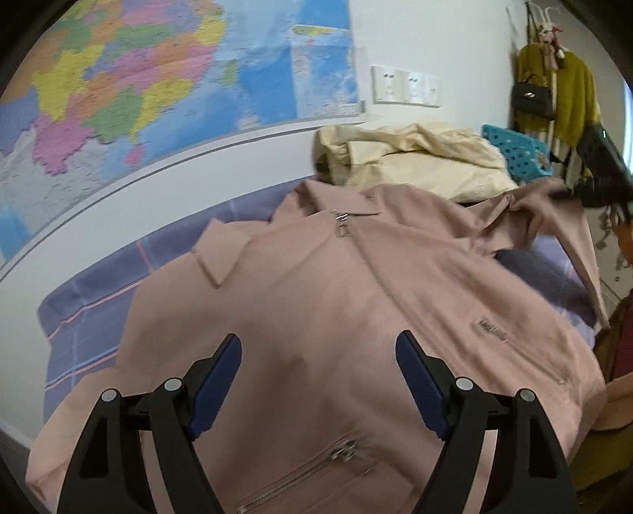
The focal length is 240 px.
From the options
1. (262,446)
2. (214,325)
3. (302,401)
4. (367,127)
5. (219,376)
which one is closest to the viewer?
(219,376)

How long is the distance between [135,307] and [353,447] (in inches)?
9.06

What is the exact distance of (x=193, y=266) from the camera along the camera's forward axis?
0.794 feet

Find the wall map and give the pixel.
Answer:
(138, 79)

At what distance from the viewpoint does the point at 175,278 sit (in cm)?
22.2

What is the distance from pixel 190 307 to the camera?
0.200 metres

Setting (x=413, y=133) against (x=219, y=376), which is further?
(x=413, y=133)

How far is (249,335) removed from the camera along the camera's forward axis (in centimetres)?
19.9

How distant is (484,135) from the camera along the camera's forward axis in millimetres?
606

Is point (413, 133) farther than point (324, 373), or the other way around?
point (413, 133)

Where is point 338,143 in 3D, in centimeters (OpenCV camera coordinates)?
(3.4, -21.5, 36.9)

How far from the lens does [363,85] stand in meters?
0.359

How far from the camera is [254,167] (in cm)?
36.2

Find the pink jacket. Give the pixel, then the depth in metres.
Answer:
(316,300), 0.230 metres

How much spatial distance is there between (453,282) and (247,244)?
9.28 inches

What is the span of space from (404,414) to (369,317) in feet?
0.302

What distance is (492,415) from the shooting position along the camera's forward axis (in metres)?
0.053

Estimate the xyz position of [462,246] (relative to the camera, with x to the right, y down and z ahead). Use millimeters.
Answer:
(184, -32, 270)

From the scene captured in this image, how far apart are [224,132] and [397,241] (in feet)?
0.955
